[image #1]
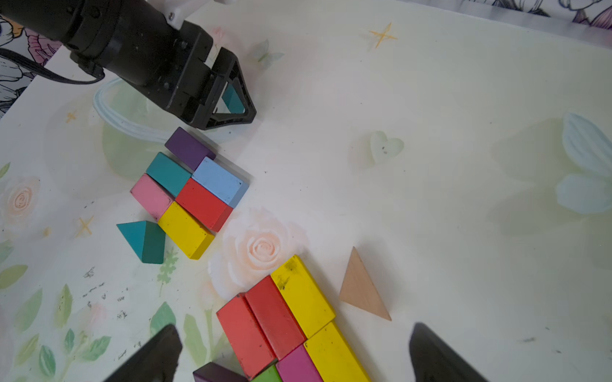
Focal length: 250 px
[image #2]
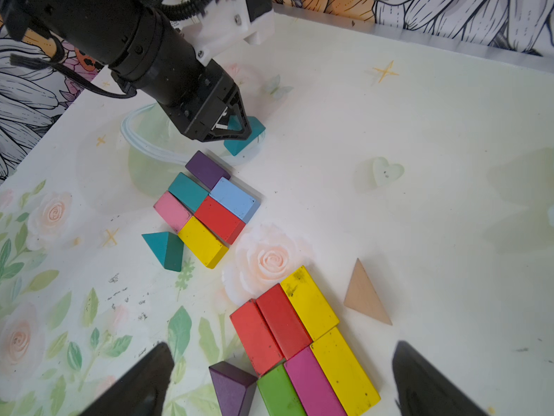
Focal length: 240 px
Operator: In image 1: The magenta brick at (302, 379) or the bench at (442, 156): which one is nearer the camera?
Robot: The magenta brick.
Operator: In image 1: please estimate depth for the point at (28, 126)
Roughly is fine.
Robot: 38 centimeters.
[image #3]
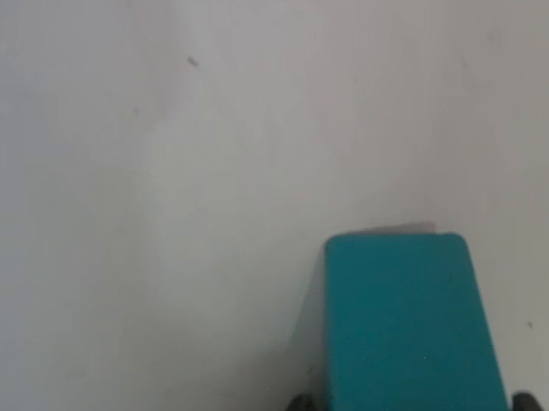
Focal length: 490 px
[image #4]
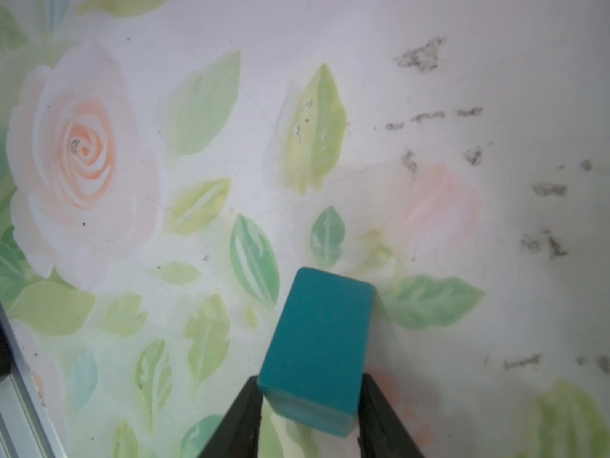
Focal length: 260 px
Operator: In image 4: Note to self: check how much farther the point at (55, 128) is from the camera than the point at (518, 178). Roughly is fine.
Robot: 6 centimeters.
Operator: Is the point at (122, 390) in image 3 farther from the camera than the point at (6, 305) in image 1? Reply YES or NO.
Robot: NO.
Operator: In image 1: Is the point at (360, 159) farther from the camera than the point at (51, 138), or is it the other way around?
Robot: The point at (51, 138).
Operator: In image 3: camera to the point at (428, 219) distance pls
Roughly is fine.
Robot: 11 centimeters.
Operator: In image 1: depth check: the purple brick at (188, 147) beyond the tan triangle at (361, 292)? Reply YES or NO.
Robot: YES.
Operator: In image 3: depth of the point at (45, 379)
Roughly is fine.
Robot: 9 centimeters.
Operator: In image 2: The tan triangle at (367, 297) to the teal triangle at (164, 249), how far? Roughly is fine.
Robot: 22 centimeters.
